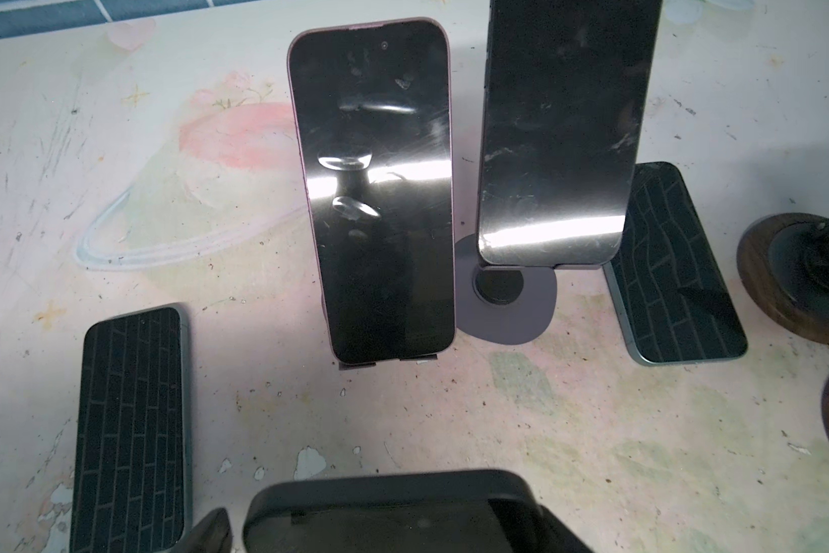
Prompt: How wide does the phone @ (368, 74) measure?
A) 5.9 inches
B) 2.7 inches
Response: B) 2.7 inches

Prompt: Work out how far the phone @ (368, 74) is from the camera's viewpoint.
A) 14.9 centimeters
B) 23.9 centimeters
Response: A) 14.9 centimeters

